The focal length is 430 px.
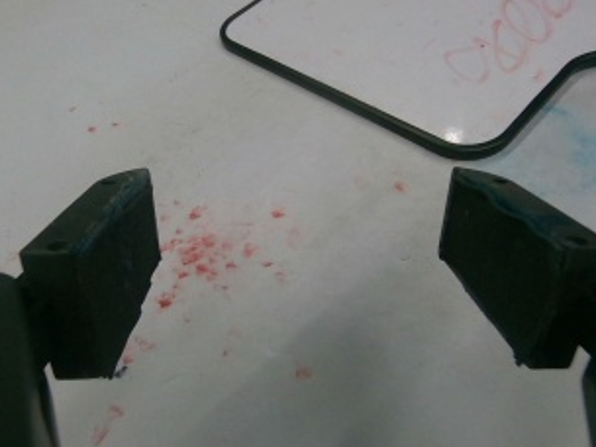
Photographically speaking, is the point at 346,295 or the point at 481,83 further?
the point at 481,83

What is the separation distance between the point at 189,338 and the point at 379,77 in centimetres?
13.5

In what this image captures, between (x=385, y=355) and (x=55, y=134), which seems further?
(x=55, y=134)

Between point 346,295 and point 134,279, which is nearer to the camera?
point 134,279

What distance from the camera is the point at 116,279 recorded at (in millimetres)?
83

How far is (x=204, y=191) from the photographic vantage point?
171 mm

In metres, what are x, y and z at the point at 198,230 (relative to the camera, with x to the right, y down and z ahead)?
(-0.038, 0.003, 0.161)

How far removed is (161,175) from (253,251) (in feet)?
0.193

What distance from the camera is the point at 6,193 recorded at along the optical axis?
18.7 centimetres

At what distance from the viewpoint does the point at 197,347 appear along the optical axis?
5.33 inches

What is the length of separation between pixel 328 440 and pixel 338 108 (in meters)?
0.130

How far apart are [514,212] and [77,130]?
0.198 metres

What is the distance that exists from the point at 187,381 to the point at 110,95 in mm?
158

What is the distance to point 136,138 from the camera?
0.641 feet

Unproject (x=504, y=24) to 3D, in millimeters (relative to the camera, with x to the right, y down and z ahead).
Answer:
(94, -91, 197)

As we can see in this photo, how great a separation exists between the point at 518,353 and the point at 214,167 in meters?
0.130

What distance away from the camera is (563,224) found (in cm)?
8.1

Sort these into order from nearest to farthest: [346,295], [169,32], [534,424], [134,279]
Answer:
[134,279] → [534,424] → [346,295] → [169,32]

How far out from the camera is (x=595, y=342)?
2.98 inches

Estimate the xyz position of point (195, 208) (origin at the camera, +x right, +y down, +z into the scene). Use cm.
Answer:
(-4.1, -0.6, 16.7)

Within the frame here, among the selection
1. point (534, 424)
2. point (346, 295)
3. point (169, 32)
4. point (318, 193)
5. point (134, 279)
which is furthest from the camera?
point (169, 32)

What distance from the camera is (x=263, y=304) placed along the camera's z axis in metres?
0.141

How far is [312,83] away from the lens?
0.193m
